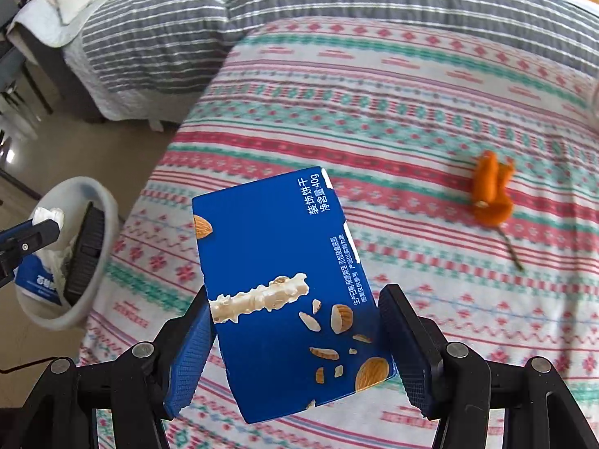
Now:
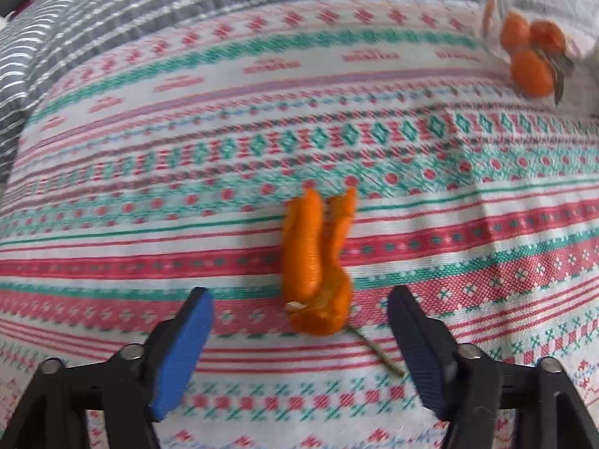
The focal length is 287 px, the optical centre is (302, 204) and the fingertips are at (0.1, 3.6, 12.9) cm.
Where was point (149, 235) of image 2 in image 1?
[382, 147]
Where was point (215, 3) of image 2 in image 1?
[421, 15]
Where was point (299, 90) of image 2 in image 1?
[482, 98]
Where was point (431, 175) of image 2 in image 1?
[549, 171]
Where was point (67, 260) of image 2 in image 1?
[299, 144]
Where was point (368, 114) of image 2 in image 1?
[520, 127]
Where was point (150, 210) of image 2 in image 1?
[384, 134]
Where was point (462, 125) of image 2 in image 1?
[570, 151]
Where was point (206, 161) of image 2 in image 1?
[425, 118]
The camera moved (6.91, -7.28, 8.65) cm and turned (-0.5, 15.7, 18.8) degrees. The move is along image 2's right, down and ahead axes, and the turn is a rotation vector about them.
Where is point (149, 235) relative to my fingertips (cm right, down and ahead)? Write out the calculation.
Match in image 1: (382, 147)
Lens distortion: too large to triangulate
Depth by eye ≈ 13.9 cm
Right of the camera ≈ -8.3 cm
Down from the camera ≈ 1.7 cm
Offset = (right, down, depth) - fingertips = (-8.3, 1.7, 13.9) - (0.1, 3.6, 12.9) = (-8.4, -1.9, 1.0) cm
Between the fingers? no
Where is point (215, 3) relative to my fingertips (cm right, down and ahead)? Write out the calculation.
Match in image 1: (421, 15)
Lens distortion: too large to triangulate
Depth by eye ≈ 21.3 cm
Right of the camera ≈ -8.2 cm
Down from the camera ≈ -19.0 cm
Offset = (right, down, depth) - fingertips = (-8.2, -19.0, 21.3) - (0.1, 3.6, 12.9) = (-8.3, -22.6, 8.4) cm
Between the fingers? no
